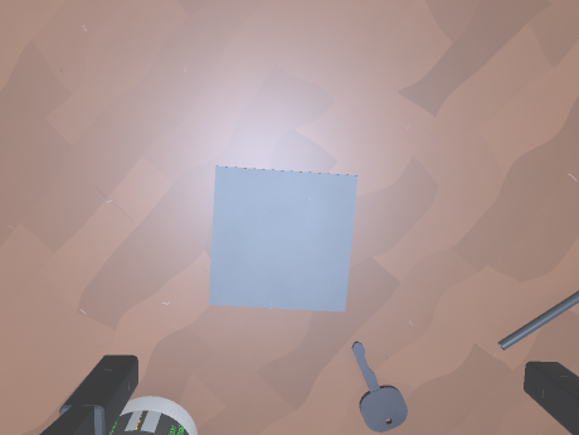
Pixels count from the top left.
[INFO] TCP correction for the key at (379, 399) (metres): right by 0.050 / down by 0.087
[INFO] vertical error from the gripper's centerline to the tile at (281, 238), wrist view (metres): up by 0.014
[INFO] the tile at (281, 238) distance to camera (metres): 0.259
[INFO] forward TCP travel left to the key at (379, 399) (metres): 0.139
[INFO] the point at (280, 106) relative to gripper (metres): left by 0.012 / up by 0.090 / forward by 0.137
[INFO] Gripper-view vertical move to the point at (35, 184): up
